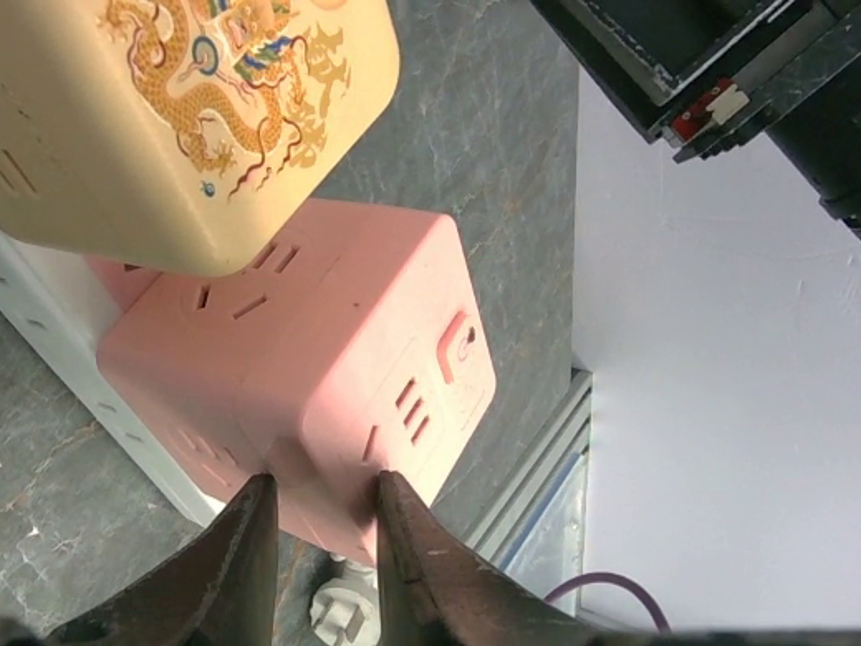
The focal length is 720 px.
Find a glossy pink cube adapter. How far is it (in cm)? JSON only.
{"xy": [298, 368], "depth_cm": 13.0}
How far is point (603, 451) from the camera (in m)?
0.609
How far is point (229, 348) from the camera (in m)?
0.138
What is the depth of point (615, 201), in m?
0.483
